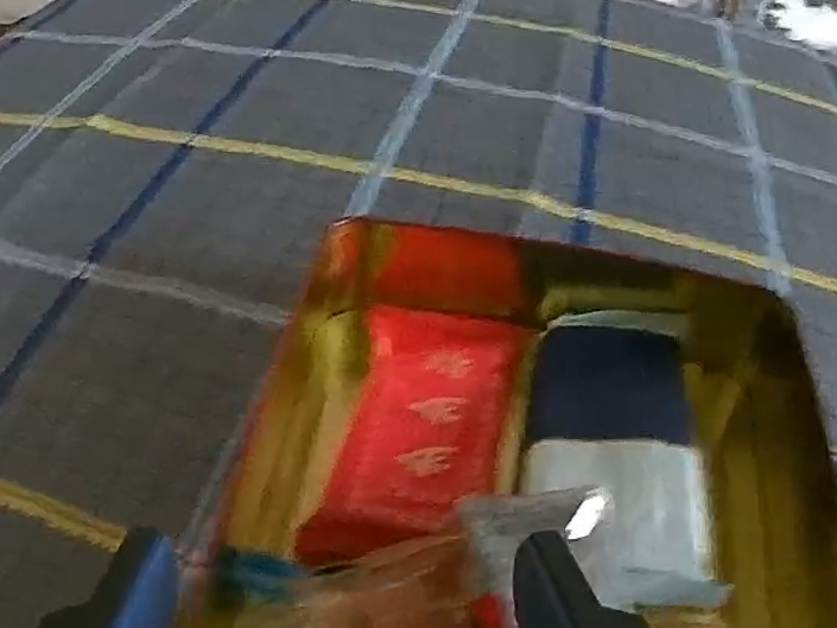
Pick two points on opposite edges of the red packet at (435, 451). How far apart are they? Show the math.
True size ≈ 4.9 cm
Edge pixels: (351, 424), (495, 471)
Size in pixels = √((495 − 351)² + (471 − 424)²) = 151 px
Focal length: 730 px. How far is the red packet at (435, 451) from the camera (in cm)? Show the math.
Depth = focal length × true size ÷ size in pixels = 730 × 4.9 ÷ 151 = 23.7 cm
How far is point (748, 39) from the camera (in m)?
0.50
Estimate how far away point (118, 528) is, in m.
0.23
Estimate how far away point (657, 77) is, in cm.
43.9
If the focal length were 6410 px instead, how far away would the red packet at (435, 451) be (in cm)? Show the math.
Depth = focal length × true size ÷ size in pixels = 6410 × 4.9 ÷ 151 = 208.0 cm
